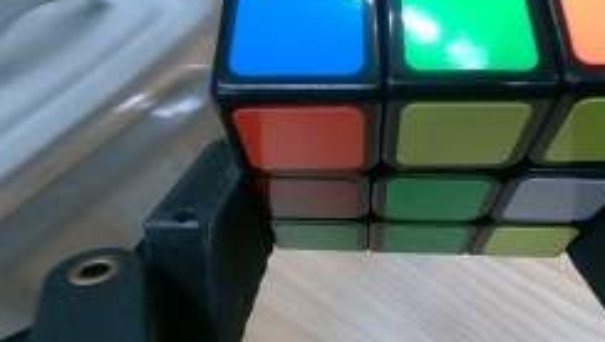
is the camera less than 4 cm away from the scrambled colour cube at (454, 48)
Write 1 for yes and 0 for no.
0
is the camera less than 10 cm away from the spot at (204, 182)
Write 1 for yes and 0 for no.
1
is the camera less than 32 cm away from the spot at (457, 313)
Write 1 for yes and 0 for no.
1
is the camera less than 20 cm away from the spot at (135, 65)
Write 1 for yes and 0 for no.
0
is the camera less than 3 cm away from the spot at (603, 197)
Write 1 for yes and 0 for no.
0
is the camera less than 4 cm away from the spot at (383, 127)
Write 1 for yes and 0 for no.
0
